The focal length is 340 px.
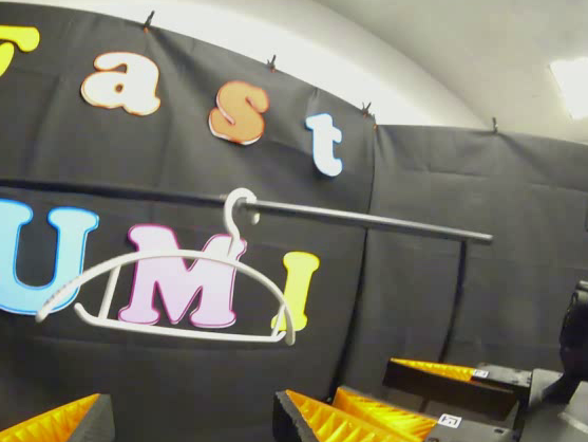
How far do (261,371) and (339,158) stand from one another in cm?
86.1

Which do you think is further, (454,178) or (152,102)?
(454,178)

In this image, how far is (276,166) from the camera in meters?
1.074

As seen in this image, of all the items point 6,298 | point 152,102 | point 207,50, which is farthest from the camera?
point 207,50

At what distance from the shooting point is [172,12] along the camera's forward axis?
3.272 feet

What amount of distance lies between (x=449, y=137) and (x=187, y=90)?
35.49 inches

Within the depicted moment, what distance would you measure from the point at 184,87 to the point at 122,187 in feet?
2.380

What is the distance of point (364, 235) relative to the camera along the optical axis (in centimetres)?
125.9

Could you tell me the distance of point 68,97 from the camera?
2.257 feet

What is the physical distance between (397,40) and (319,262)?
1794 millimetres

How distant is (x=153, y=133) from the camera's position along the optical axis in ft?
2.753

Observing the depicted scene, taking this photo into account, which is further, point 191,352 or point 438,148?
point 438,148

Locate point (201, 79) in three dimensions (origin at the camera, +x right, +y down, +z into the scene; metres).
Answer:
(-0.265, -0.516, 0.965)

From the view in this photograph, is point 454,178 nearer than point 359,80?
Yes

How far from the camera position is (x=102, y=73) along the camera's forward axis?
2.495ft

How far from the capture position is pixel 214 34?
3.542 feet

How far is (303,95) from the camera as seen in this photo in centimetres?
120.4

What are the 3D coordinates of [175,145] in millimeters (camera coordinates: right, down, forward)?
(-319, -245, 879)

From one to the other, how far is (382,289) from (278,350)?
1.521ft

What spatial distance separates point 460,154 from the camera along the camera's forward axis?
42.32 inches

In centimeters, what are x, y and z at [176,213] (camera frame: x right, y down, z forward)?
(-29.8, -2.5, 82.7)

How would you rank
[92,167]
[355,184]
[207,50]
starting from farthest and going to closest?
[355,184] > [207,50] > [92,167]

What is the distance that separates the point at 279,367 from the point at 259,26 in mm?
1560
